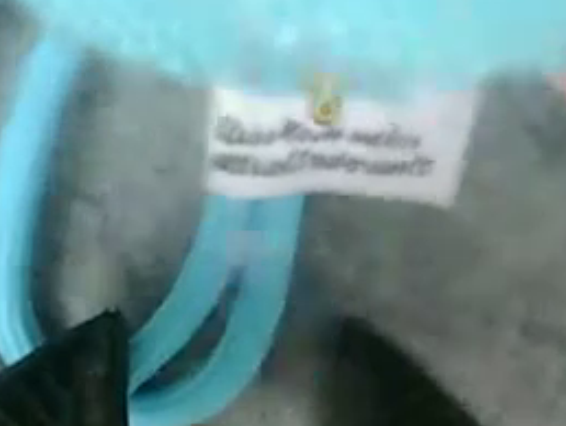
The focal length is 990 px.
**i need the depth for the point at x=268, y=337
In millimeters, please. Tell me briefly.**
About 122 millimetres.

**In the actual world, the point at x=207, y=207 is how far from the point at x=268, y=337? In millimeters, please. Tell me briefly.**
Straight line: 19 millimetres.

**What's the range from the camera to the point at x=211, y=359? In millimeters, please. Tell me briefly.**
The camera is 124 millimetres from the point at x=211, y=359.

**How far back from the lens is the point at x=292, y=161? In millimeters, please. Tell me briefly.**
The camera is 114 millimetres from the point at x=292, y=161.

